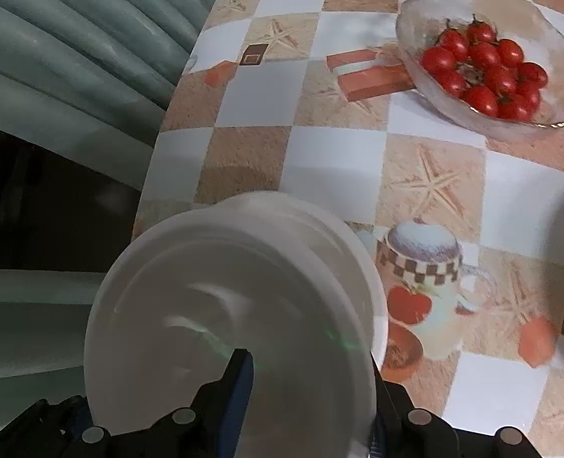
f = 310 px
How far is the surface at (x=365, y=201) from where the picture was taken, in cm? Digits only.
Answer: 17.9
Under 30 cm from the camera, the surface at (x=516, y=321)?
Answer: yes
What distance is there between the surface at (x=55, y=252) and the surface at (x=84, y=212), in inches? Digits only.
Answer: 4.4
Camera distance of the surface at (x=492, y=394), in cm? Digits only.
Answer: 12.9
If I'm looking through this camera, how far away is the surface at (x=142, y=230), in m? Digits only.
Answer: 0.231
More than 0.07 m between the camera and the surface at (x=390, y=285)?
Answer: yes
